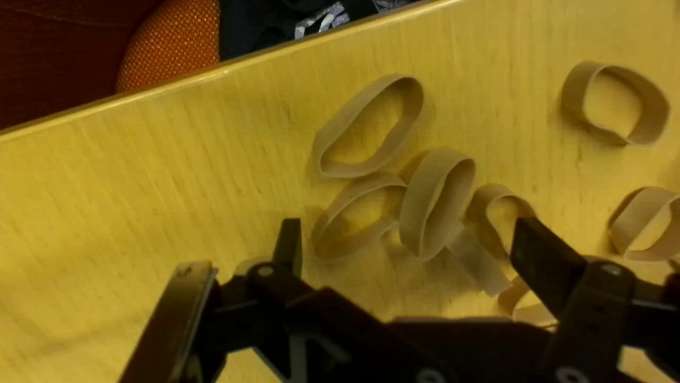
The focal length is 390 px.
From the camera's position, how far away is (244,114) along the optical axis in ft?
0.515

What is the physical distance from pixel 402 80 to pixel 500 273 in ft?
0.369

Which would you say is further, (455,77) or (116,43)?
(116,43)

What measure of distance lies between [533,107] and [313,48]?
10.0 cm

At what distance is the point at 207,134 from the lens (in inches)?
6.23

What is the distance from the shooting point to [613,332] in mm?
82

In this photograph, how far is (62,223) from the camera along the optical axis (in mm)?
166

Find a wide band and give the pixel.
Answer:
[419,204]

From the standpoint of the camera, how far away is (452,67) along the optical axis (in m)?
0.161

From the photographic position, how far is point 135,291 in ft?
0.603

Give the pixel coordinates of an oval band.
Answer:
[332, 248]

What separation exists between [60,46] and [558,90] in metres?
0.367

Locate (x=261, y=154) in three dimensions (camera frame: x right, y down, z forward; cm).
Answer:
(-3.3, -1.6, 16.5)

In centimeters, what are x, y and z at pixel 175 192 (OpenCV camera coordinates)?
(-7.0, 0.1, 16.6)

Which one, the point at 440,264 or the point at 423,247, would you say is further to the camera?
the point at 440,264

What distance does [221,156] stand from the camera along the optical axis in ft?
0.534

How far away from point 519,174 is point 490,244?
0.038 m

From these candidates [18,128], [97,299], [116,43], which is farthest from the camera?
[116,43]

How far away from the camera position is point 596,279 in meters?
0.105
